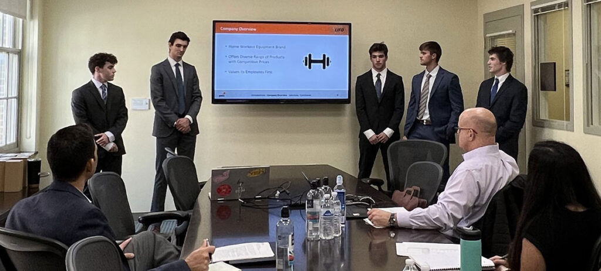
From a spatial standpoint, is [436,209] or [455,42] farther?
[455,42]

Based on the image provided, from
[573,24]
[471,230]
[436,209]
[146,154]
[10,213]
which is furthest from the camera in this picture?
[146,154]

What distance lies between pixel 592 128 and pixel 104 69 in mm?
4080

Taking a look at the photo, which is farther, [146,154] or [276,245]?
[146,154]

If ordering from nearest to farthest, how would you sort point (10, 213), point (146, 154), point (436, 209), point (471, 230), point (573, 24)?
point (471, 230)
point (10, 213)
point (436, 209)
point (573, 24)
point (146, 154)

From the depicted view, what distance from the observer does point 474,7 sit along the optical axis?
583 cm

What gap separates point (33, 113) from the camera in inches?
198

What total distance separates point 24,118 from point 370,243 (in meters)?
4.29

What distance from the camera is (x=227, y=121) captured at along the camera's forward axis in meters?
5.51

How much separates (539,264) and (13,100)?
481cm

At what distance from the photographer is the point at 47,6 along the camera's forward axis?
17.0 ft

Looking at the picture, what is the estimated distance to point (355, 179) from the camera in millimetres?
3455

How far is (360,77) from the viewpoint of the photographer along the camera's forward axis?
5352mm

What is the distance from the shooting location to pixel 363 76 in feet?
17.5

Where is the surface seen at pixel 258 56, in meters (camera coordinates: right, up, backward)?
(-0.44, 0.83, -5.28)

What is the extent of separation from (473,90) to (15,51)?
484 centimetres

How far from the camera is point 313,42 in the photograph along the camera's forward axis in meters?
5.36

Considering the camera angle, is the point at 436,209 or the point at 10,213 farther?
the point at 436,209

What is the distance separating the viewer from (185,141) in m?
4.84

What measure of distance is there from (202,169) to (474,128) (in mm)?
3575

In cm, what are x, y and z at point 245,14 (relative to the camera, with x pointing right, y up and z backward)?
(-60, 131, -546)

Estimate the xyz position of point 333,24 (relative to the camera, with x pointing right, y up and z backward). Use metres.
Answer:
(0.35, 1.19, -5.38)

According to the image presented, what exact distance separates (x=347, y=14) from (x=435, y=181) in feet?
9.81
